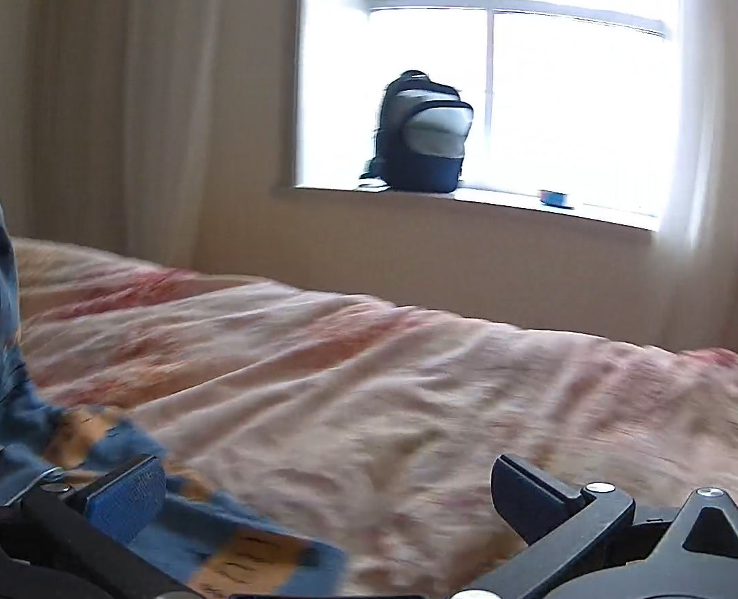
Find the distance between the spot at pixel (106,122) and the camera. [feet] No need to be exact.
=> 6 feet
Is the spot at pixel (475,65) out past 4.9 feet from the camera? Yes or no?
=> Yes
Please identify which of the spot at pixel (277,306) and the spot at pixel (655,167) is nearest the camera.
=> The spot at pixel (277,306)
